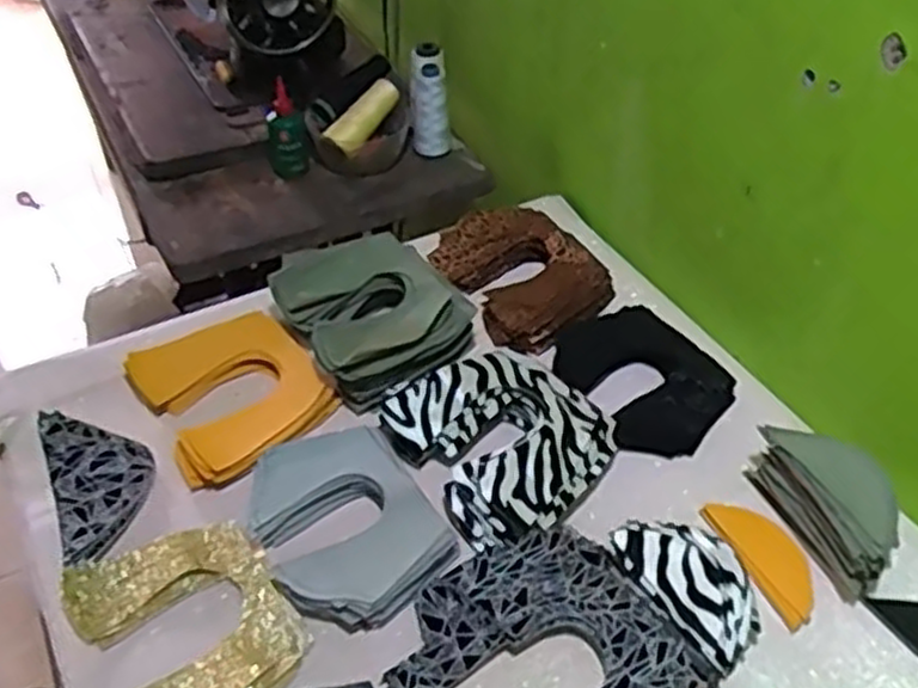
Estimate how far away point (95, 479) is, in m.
0.682
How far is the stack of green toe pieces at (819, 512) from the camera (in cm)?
67.3
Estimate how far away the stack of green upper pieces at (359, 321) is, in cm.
81.8
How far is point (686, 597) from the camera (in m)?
0.615
